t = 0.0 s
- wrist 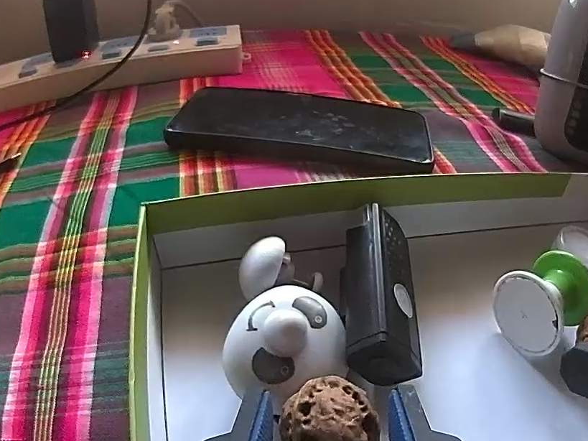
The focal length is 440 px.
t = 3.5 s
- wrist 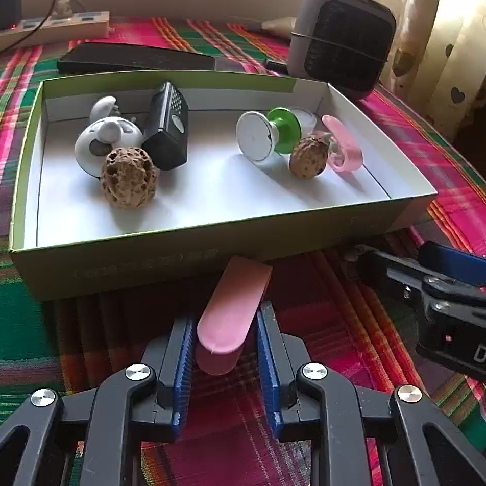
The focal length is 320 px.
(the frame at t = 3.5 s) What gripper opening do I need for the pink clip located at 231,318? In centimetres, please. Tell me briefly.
It measures about 1.7 centimetres.
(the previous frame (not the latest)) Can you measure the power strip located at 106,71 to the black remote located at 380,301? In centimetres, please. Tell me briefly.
Somewhere around 31.1 centimetres.
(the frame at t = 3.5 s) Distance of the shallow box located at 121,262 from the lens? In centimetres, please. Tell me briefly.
11.3 centimetres from the camera.
